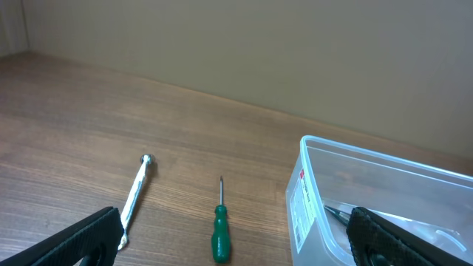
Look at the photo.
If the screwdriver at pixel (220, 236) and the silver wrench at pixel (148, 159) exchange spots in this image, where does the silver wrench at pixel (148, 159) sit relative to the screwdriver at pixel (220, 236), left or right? Right.
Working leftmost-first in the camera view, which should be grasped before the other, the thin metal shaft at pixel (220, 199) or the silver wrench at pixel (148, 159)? The silver wrench.
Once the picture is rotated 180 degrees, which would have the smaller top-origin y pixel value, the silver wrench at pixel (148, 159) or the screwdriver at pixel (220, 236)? The screwdriver.
